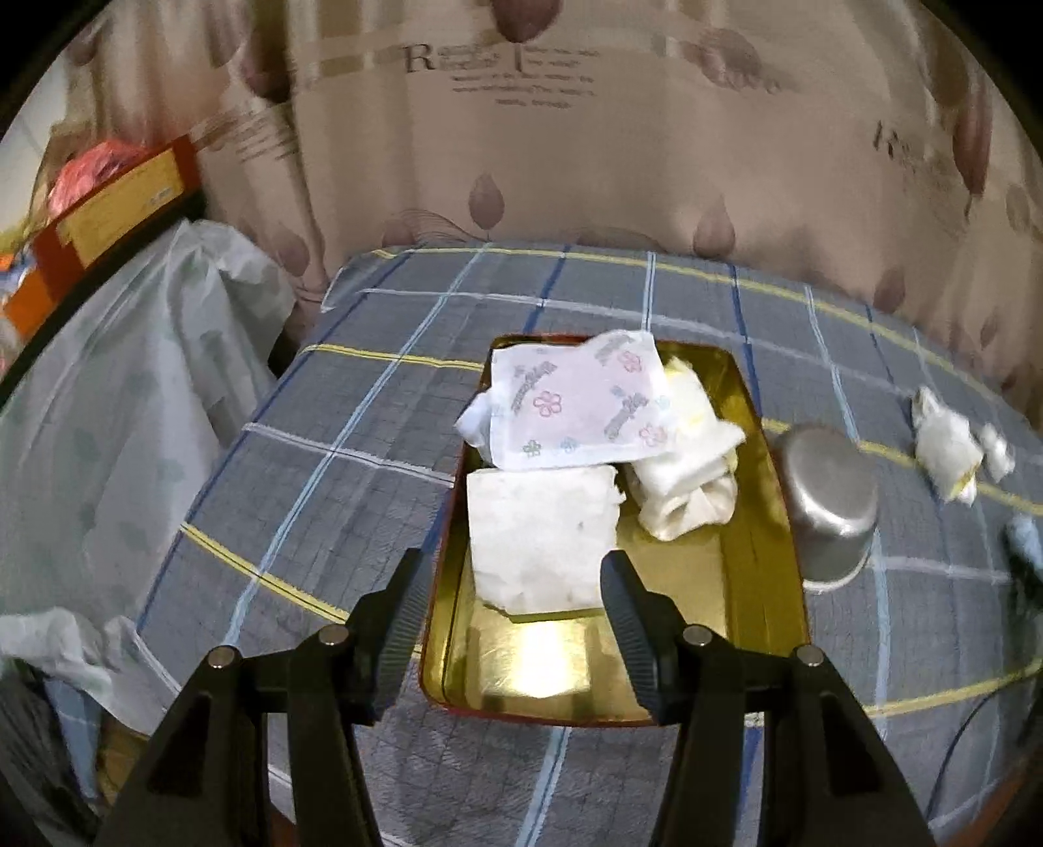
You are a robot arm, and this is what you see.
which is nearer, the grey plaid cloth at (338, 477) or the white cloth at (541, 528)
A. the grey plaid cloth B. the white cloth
B. the white cloth
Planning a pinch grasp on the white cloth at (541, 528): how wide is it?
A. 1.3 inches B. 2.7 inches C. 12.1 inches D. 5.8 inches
B. 2.7 inches
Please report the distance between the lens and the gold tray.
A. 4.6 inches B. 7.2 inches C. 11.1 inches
B. 7.2 inches
